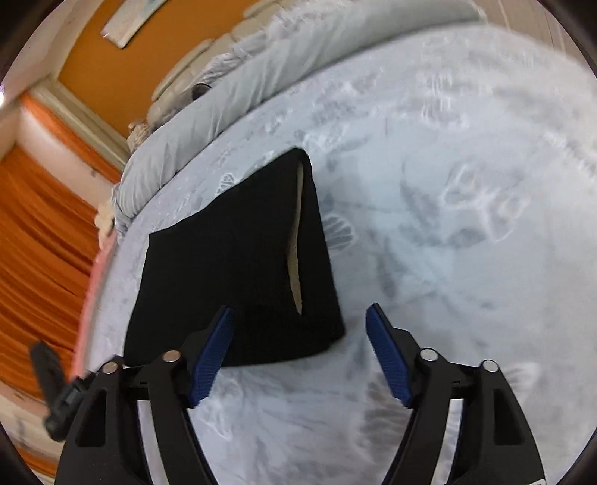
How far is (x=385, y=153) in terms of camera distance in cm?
20.4

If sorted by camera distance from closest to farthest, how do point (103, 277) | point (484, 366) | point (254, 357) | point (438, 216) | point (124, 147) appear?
point (484, 366) → point (438, 216) → point (254, 357) → point (103, 277) → point (124, 147)

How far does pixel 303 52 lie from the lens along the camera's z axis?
1.497ft

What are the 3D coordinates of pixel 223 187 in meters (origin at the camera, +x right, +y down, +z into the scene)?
(-0.135, -0.114, 0.382)

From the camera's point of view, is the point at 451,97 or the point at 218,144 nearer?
the point at 451,97

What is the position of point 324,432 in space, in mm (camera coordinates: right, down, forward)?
(16, 117, 116)

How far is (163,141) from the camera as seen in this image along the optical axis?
733 mm

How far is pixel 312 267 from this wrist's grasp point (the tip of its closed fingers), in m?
0.05

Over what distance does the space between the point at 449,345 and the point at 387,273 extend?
0.07 m

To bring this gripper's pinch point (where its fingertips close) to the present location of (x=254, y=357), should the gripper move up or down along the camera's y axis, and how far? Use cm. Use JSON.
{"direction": "down", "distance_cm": 4.7}

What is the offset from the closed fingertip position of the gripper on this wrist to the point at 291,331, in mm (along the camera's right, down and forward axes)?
(-7, 19, 27)

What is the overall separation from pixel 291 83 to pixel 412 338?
67.3 cm

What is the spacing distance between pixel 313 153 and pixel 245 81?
0.51 m

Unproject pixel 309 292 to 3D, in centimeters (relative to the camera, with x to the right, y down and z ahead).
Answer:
(0.7, 2.8, 16.1)

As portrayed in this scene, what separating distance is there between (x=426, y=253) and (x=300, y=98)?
44.7 centimetres

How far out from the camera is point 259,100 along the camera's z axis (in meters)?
0.57

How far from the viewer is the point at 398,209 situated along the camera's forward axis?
16.8 cm

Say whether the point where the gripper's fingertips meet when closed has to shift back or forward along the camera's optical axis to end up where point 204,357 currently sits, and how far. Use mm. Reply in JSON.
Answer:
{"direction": "back", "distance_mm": 52}

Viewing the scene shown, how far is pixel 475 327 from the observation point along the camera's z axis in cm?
9.9

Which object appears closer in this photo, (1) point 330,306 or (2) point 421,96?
(1) point 330,306

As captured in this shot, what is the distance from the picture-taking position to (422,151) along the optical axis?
17.9 cm

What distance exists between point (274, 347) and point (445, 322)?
11.8 cm

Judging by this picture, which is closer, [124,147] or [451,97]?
[451,97]

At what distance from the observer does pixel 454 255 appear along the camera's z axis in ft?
0.41

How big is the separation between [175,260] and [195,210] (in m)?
0.18

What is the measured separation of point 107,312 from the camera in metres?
0.56

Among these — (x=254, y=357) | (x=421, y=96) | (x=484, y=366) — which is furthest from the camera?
(x=421, y=96)
